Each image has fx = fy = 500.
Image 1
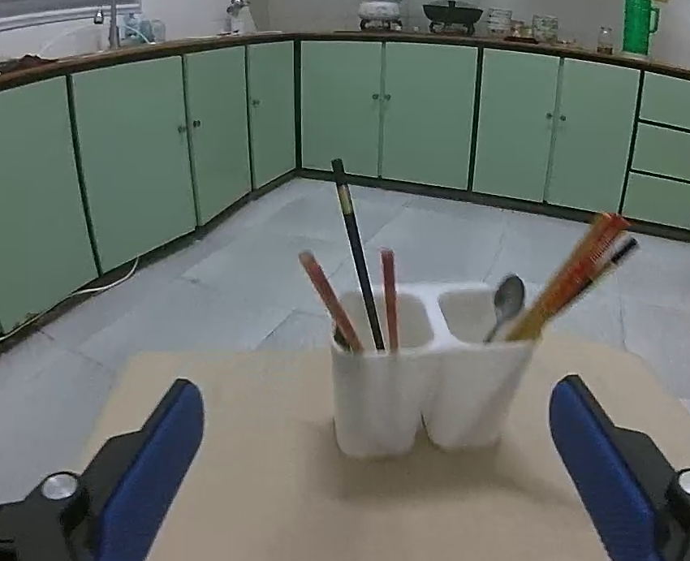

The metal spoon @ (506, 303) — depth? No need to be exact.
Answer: About 377 millimetres from the camera.
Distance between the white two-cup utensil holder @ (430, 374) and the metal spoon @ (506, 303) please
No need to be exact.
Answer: About 93 millimetres apart.
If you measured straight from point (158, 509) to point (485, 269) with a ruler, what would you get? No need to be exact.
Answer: Roughly 1731 millimetres.
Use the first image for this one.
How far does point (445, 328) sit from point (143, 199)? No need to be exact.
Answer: ~1572 millimetres
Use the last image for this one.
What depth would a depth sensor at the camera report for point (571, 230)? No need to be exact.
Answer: Around 2029 millimetres.
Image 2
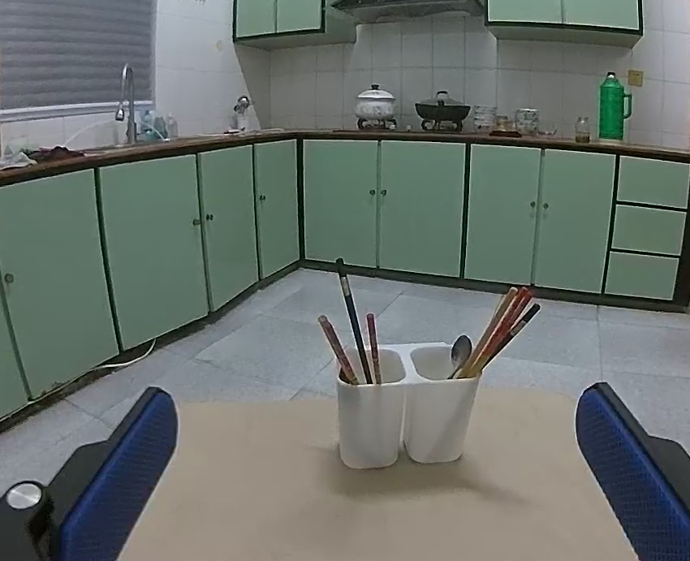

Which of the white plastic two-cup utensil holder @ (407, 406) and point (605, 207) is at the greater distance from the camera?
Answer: The farther one is point (605, 207).
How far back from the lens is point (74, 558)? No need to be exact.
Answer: Close to 72 millimetres.
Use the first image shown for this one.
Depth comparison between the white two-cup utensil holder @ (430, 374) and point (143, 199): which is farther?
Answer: The farther one is point (143, 199).
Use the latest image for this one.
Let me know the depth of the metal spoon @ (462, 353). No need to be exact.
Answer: Around 539 millimetres.
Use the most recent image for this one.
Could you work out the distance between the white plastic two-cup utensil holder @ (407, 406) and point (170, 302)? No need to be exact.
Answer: Around 1609 millimetres.
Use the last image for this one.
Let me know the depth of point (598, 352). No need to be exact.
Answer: Estimated at 1775 millimetres.
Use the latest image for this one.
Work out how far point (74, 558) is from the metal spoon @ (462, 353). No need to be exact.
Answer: My estimate is 501 millimetres.
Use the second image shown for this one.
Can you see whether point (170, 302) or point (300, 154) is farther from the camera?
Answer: That's point (300, 154).
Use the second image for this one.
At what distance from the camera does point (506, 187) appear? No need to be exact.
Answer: That's 2263 millimetres.
